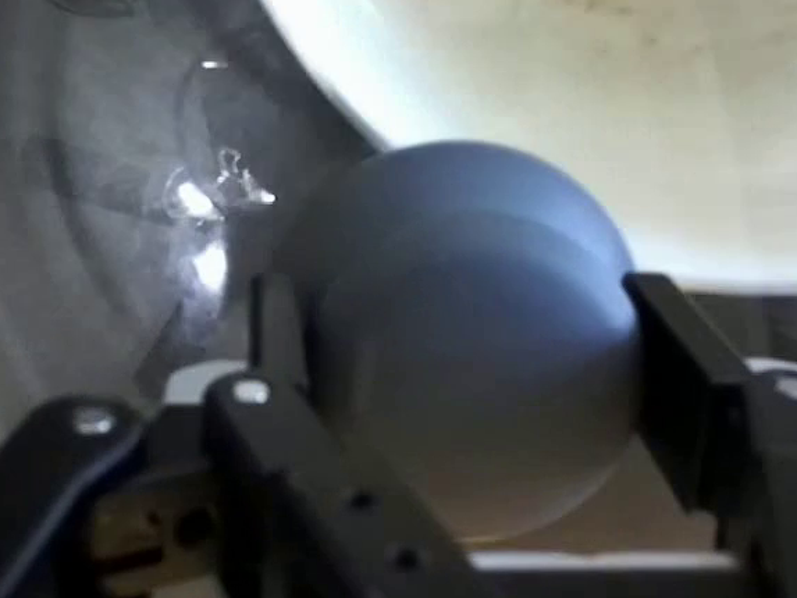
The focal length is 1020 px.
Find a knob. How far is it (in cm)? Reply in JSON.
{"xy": [476, 337], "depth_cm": 15.1}
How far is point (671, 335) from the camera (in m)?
0.15
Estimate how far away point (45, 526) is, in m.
0.10
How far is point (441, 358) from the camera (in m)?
0.15
